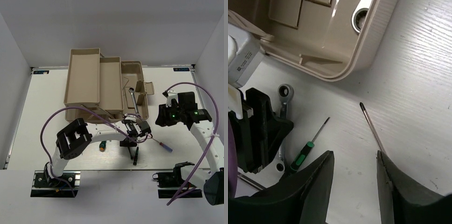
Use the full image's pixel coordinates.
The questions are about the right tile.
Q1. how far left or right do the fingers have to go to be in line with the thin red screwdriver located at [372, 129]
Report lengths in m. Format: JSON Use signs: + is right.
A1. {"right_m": 0.017}

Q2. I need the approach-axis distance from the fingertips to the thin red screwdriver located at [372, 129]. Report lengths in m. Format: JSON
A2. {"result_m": 0.102}

